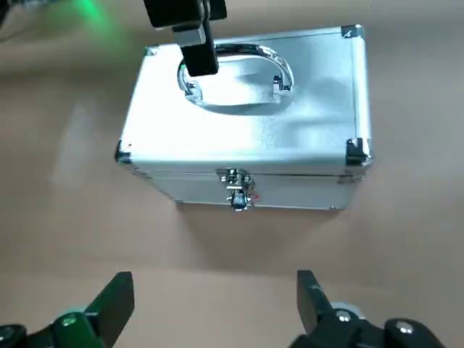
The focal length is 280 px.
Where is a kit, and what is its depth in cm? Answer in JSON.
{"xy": [271, 130], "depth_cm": 25.9}
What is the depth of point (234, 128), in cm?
26.8
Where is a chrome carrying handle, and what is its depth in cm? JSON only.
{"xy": [284, 81], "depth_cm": 25.8}
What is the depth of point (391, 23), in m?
0.463
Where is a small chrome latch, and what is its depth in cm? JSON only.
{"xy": [237, 180], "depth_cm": 28.0}
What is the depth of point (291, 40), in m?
0.292
